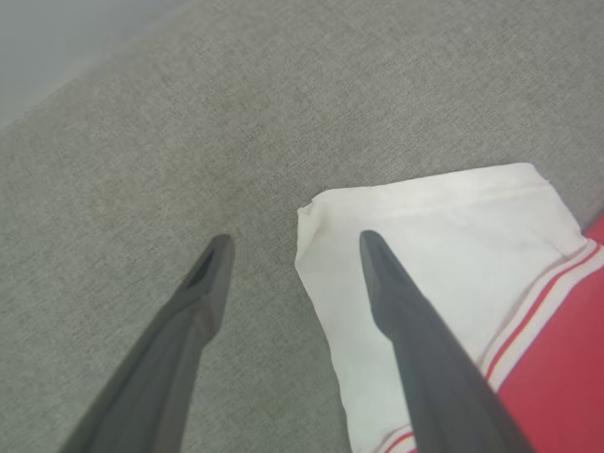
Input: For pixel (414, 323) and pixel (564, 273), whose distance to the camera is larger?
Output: pixel (564, 273)
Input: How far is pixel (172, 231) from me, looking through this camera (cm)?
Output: around 17.0cm
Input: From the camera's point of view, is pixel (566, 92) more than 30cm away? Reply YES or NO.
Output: NO
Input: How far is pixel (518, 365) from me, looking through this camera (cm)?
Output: around 16.4cm
